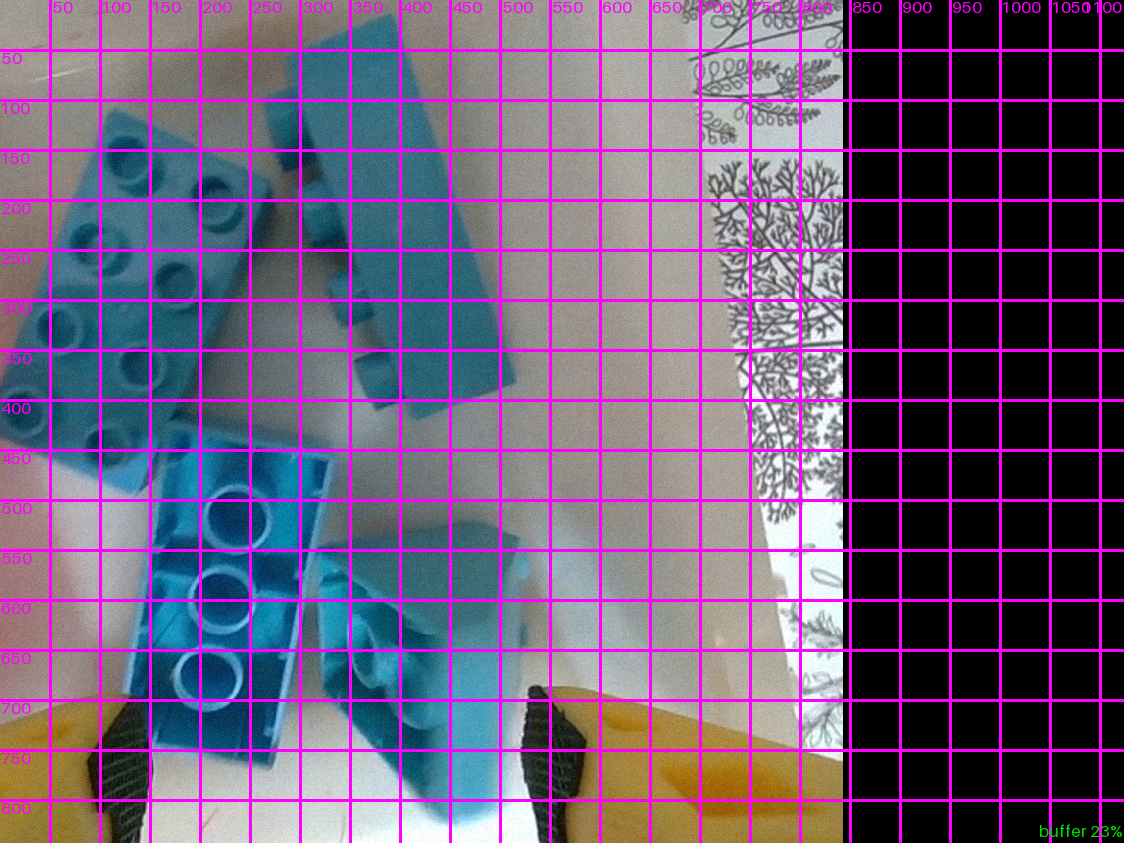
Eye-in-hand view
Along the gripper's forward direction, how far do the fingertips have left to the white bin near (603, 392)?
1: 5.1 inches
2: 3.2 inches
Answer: 2
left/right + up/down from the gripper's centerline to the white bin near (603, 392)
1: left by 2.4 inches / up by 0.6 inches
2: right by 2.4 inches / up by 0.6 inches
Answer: 2
